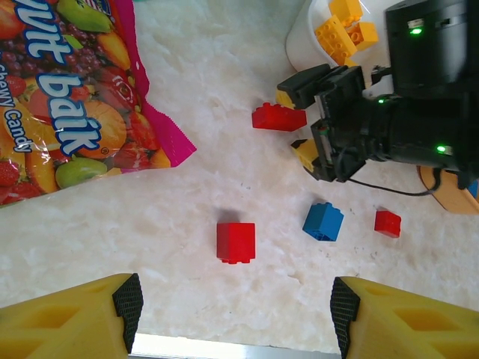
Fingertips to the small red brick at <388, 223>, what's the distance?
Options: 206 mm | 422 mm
422 mm
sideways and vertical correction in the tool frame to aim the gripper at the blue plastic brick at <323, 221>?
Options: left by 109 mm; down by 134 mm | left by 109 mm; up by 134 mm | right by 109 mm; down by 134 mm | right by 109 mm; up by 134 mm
right by 109 mm; down by 134 mm
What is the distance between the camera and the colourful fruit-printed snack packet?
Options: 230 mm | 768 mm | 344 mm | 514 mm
230 mm
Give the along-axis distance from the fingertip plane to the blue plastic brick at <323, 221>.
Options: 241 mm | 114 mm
241 mm
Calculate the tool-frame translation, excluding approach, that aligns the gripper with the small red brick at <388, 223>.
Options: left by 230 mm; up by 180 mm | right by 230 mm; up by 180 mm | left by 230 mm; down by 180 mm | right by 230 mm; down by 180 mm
right by 230 mm; down by 180 mm
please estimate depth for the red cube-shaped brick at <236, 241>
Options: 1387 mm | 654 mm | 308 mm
308 mm
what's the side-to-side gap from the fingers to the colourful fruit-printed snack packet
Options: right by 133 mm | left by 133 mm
left by 133 mm
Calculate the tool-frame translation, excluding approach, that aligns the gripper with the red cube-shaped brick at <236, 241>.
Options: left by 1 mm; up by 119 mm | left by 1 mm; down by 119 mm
left by 1 mm; down by 119 mm
